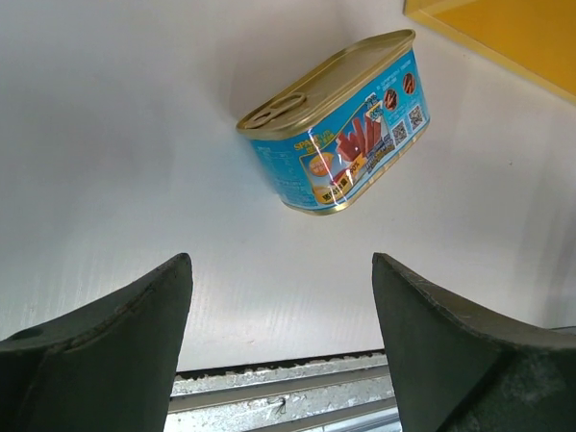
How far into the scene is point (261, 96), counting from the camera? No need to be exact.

Approximately 20cm.

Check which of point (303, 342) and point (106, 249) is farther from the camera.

Point (303, 342).

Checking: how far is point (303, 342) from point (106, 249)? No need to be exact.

Approximately 14cm.

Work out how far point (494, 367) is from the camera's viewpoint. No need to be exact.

Approximately 6cm.

